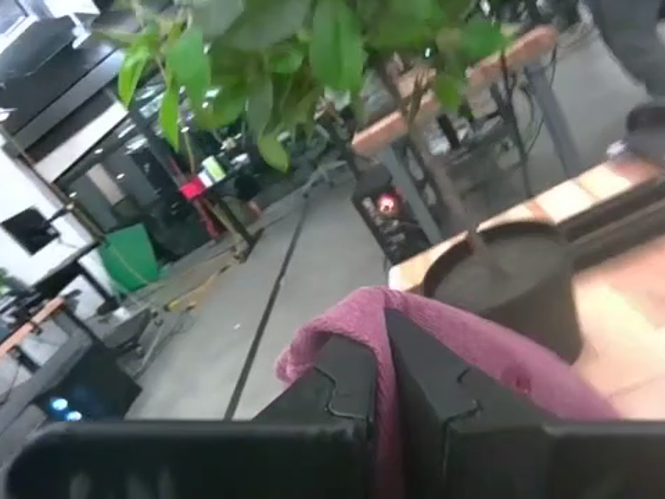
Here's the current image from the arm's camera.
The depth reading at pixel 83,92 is 4.3 m.
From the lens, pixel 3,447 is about 2.5 m away.
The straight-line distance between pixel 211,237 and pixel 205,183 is 1.0 m.
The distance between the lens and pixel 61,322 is 3.4 m.
